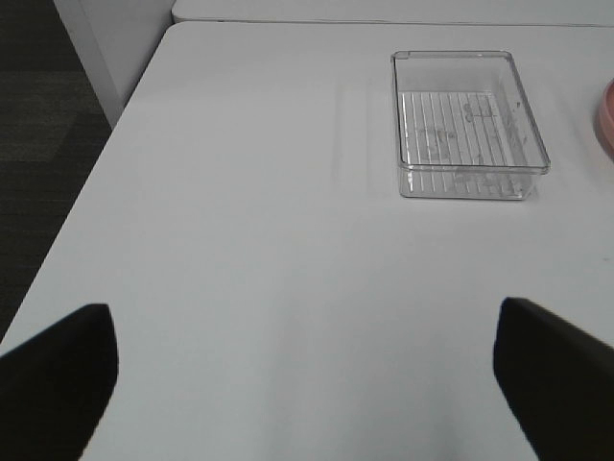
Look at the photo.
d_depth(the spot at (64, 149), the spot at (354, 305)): 1170 millimeters
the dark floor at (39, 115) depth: 1680 millimeters
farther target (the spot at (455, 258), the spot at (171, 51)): the spot at (171, 51)
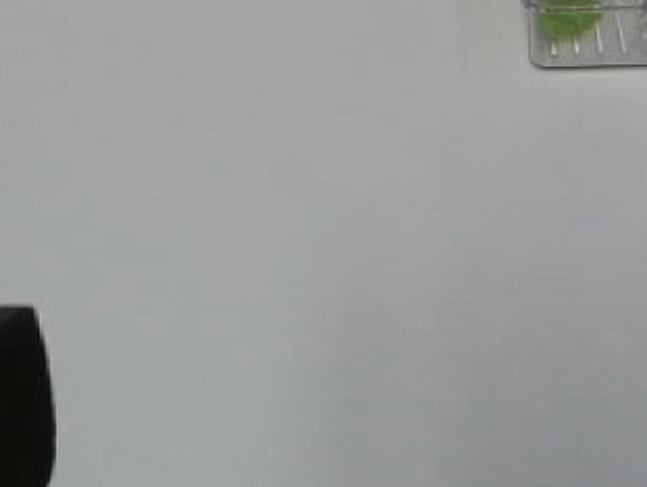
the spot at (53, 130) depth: 466 millimeters
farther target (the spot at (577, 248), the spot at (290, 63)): the spot at (290, 63)
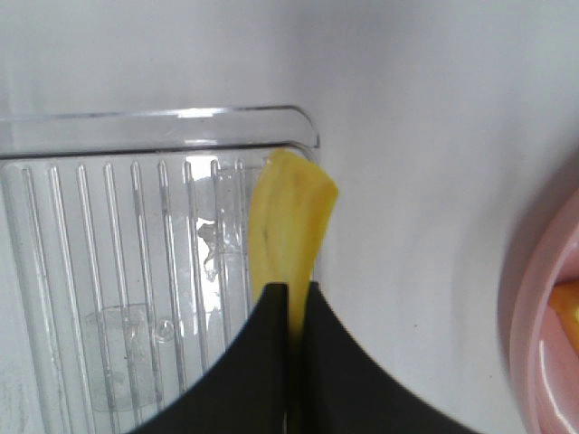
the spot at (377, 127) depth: 191 millimeters
